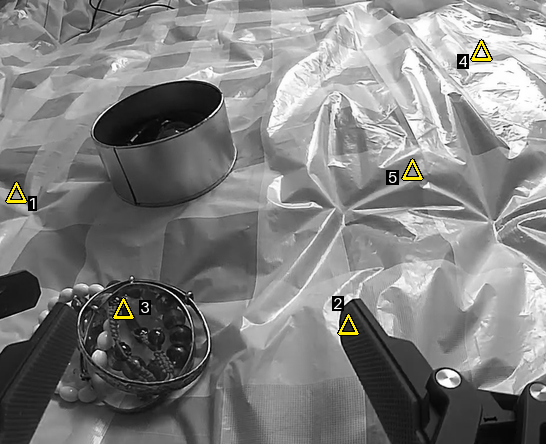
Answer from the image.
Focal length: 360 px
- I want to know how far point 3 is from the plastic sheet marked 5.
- 19.2 cm or so.
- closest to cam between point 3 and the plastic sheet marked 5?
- Point 3 is closest.
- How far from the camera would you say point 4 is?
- Maybe 36.0 cm.
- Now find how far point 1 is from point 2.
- About 30.7 cm apart.
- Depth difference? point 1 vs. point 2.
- Looks like 15.8 cm.
